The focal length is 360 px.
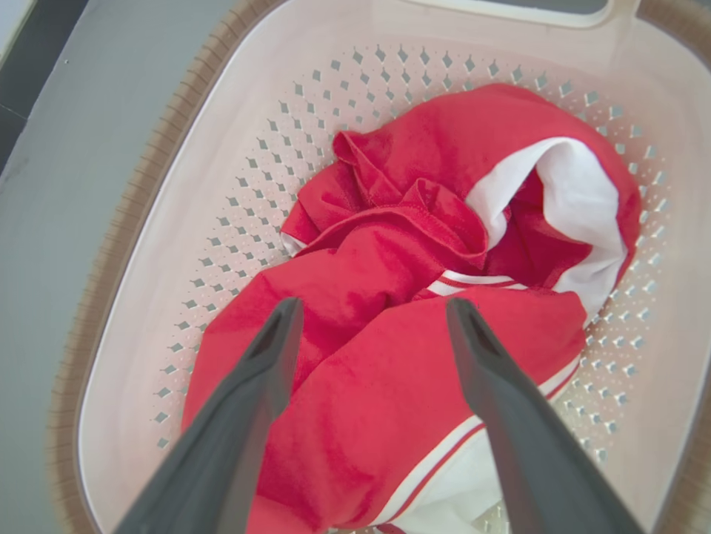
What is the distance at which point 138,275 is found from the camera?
0.20 m

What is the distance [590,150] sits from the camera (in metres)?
0.15

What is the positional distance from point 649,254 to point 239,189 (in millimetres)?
229

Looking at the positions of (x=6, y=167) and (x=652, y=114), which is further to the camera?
(x=6, y=167)

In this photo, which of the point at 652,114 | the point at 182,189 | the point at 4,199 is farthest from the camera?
the point at 4,199

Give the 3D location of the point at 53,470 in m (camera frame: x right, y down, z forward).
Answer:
(-0.140, 0.094, 0.165)

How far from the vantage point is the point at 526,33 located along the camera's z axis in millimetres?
161

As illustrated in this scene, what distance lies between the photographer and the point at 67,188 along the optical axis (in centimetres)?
42.0

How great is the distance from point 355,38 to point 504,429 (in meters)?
0.21

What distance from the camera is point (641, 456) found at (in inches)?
4.53

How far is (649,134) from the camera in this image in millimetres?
146

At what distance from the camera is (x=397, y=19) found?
0.18 meters

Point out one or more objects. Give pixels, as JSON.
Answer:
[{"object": "clothing", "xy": [368, 415]}]

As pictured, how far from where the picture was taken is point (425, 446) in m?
0.17

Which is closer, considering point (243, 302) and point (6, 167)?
point (243, 302)

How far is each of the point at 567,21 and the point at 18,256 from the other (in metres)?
0.55

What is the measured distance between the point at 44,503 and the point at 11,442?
0.250ft

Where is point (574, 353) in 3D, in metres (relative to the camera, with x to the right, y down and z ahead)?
(0.114, 0.045, 0.176)
